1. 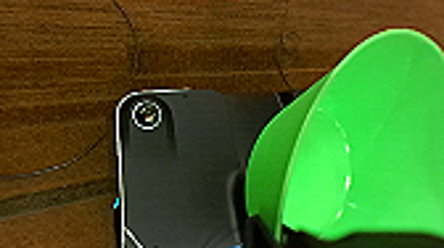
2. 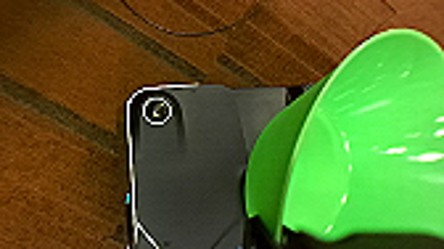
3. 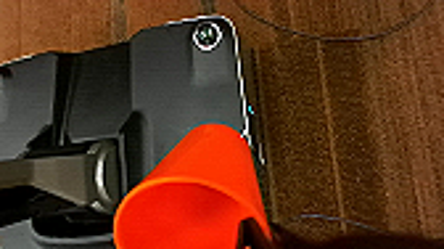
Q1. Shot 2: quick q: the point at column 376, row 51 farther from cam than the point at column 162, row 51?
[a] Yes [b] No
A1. [b]

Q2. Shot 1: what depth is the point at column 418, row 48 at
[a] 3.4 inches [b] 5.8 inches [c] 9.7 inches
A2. [b]

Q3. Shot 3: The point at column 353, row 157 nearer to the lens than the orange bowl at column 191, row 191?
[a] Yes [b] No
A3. [b]

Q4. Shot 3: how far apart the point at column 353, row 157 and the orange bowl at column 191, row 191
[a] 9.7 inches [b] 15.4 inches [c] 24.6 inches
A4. [c]

